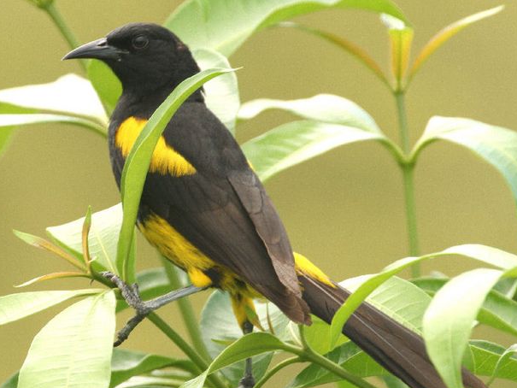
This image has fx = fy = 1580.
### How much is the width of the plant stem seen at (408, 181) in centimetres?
0.4 centimeters

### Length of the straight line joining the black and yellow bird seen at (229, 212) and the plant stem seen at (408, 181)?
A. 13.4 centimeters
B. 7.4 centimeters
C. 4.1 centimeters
B. 7.4 centimeters

